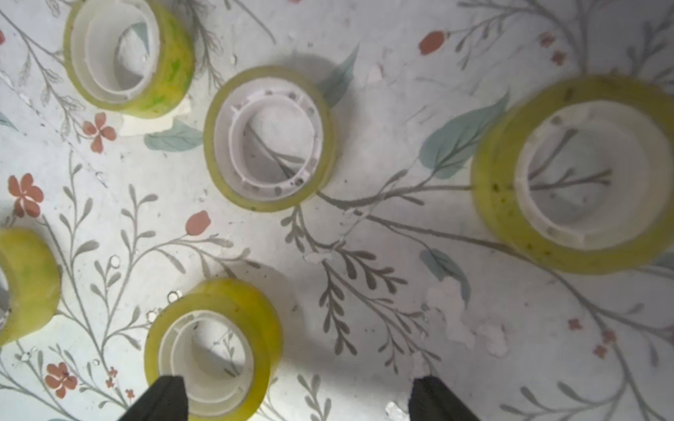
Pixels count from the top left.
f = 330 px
Query: Find the distance between the spot at (220, 257) and the spot at (656, 362). Answer in mm.
Result: 145 millimetres
Query: Report the depth value at the spot at (181, 165). Answer in mm.
Result: 123 millimetres
Query: Camera-to-spot at (648, 318) range, in mm?
Result: 115 millimetres
Query: Which is closer to where the photo was taken from, the spot at (507, 213) or the spot at (151, 244)?
Result: the spot at (507, 213)
Query: Are the camera and the spot at (220, 257) less than 300 millimetres apart? Answer yes or no.
Result: yes
